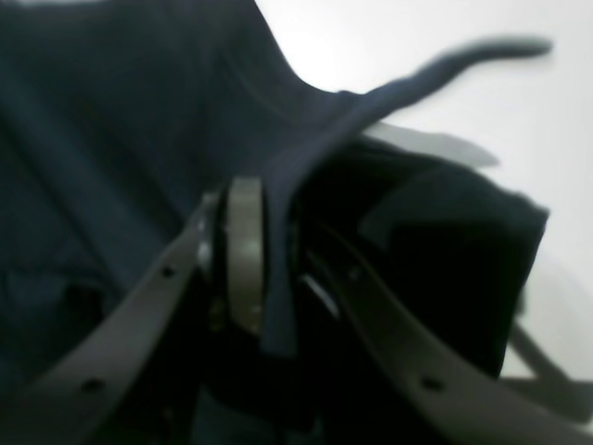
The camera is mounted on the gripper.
### What's the range from the camera to the spot at column 507, row 73?
(A) 32.5 centimetres
(B) 19.2 centimetres
(B) 19.2 centimetres

### quick q: the spot at column 472, row 159 under 10 centimetres from the cam?
(A) No
(B) Yes
(A) No

### How far are the spot at column 472, row 159 and the spot at column 591, row 307 from each other?
(A) 16.6 centimetres
(B) 8.3 centimetres
(B) 8.3 centimetres

### how far the spot at column 569, row 390 from the spot at column 578, row 270
(A) 7.9 centimetres
(B) 5.5 centimetres
(C) 3.9 centimetres
(D) 11.2 centimetres
(B) 5.5 centimetres

### Next, the distance between the spot at column 507, row 73 and the spot at column 452, row 88.
2.3 centimetres

### Does the spot at column 591, row 307 fall at a range of less than 10 centimetres from the camera?
(A) Yes
(B) No
(B) No

